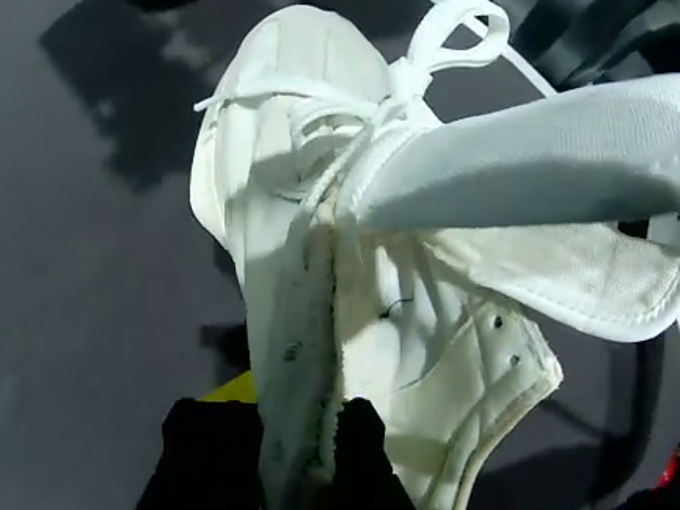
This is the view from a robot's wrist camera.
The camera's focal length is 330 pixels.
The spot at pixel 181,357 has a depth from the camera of 0.209 meters.
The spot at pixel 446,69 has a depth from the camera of 0.282 meters.
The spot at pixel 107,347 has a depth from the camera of 0.199 meters.
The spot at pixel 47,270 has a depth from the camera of 0.196 meters.
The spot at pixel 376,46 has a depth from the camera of 0.273 meters.
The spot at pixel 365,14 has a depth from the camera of 0.279 meters.
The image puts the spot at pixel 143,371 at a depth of 0.202 meters.
